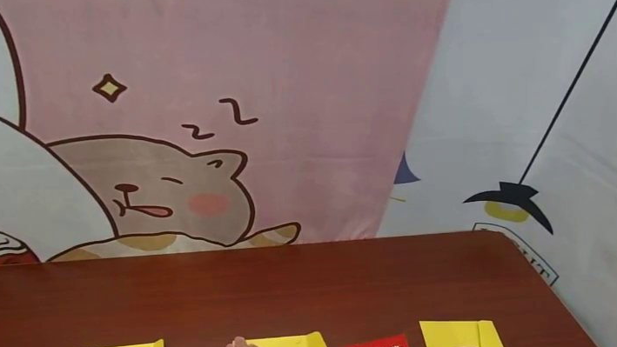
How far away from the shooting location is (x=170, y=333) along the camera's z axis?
57.8 centimetres

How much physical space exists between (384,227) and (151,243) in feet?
1.433

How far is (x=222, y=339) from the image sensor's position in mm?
573

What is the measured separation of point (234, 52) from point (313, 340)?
17.51 inches

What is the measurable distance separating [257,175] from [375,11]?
292 mm

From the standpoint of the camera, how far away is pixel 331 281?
69.7cm

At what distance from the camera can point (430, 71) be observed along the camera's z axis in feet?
1.951

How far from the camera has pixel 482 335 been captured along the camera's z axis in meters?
0.590

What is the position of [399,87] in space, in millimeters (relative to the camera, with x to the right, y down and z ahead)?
(123, -127, 593)

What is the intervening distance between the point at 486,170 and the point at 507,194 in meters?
0.074

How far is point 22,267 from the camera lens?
70.2cm

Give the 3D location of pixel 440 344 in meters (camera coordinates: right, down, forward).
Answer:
(0.193, 0.277, 0.577)

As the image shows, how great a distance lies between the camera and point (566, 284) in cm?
67.6

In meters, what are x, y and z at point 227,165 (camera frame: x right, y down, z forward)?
(-0.123, -0.012, 0.622)

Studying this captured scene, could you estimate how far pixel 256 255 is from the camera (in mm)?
751

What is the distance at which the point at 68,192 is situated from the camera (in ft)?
2.052

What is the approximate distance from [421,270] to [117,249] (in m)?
0.559
